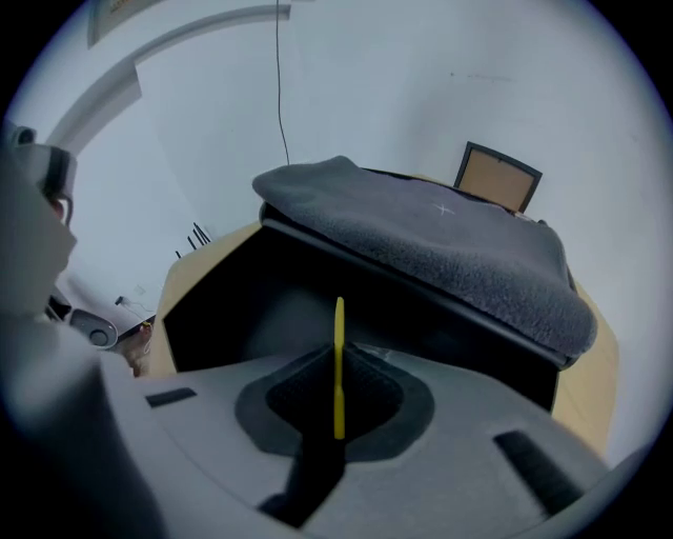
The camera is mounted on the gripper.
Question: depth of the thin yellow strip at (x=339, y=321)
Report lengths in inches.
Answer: I'd say 4.8in.

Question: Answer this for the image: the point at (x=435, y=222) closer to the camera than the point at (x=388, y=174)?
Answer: Yes

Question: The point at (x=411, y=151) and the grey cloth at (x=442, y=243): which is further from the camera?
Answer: The farther one is the point at (x=411, y=151).

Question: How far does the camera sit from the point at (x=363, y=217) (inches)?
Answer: That's 3.6in.

